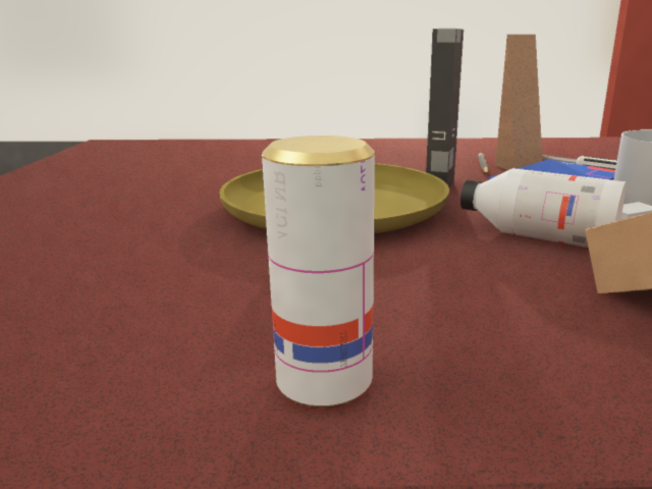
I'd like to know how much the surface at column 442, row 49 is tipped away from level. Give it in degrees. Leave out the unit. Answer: 90
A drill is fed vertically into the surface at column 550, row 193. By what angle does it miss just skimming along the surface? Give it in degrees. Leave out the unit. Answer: 40
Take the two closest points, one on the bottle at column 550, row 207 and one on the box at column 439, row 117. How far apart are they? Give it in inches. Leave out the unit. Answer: 4.1
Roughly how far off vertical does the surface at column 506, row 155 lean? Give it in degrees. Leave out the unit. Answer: 0
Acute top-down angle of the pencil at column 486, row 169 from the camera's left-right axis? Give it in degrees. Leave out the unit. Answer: 79
